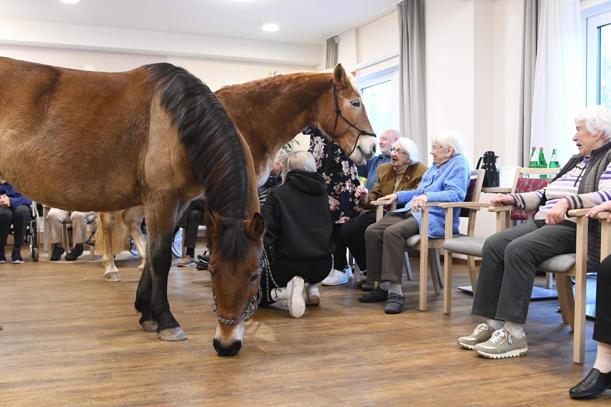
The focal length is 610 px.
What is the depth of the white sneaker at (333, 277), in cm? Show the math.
Opposite edges: (321, 281), (347, 281)
Actual span parallel to the image plane ≈ 20.5 cm
Span in the image = 347 − 321 = 26 px
Depth = focal length × actual span ÷ span in the image = 610 × 20.5 ÷ 26 = 481.0 cm
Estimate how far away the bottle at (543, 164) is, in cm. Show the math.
Opposite edges: (541, 147), (544, 178)
Actual span parallel to the image plane ≈ 22.7 cm
Span in the image = √((544 − 541)² + (178 − 147)²) = 31 px
Depth = focal length × actual span ÷ span in the image = 610 × 22.7 ÷ 31 = 446.7 cm
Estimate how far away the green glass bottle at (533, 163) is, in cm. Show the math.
Opposite edges: (533, 146), (533, 177)
Actual span parallel to the image plane ≈ 22.2 cm
Span in the image = 177 − 146 = 31 px
Depth = focal length × actual span ÷ span in the image = 610 × 22.2 ÷ 31 = 436.8 cm
